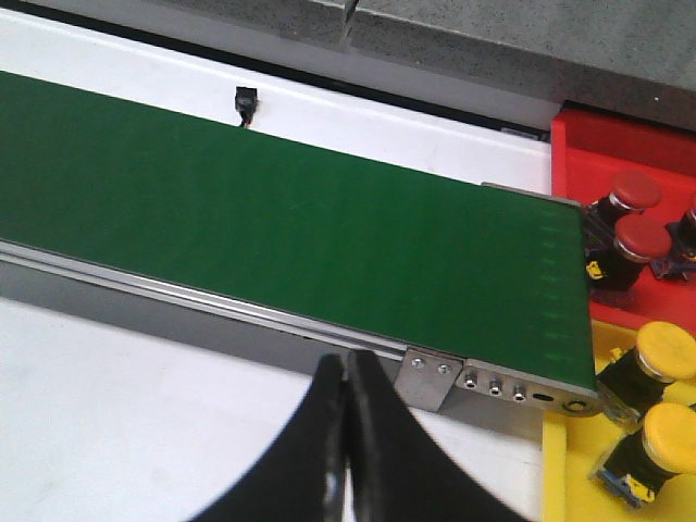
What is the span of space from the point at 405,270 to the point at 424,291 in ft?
0.064

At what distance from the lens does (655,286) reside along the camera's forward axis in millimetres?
441

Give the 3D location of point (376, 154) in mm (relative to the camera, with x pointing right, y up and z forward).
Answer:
(31, 90, 514)

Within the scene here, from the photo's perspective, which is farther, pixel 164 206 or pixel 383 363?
pixel 164 206

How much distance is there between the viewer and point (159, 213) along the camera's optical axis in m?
0.348

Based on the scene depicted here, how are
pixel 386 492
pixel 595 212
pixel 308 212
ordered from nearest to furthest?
1. pixel 386 492
2. pixel 308 212
3. pixel 595 212

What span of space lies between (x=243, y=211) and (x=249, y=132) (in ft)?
0.264

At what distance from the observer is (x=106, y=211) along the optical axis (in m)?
0.345

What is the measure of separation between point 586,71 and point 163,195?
14.80 inches

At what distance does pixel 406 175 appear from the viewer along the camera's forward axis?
0.395 m

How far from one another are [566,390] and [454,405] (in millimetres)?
84

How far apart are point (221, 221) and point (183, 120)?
0.348 feet

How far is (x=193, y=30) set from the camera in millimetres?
573

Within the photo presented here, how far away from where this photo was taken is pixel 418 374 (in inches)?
12.69

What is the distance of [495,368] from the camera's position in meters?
0.303

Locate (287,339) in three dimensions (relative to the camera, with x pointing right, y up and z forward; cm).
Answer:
(-3.5, -5.6, 32.9)

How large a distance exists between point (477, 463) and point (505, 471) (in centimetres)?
1.7

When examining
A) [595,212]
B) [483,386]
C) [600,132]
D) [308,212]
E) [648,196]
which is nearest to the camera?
[483,386]

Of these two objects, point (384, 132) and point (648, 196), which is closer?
point (648, 196)

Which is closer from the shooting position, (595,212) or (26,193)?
(26,193)

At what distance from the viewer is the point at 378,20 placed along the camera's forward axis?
49.4cm

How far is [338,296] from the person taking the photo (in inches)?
12.75

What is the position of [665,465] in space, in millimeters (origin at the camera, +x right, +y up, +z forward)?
(166, -113, 279)
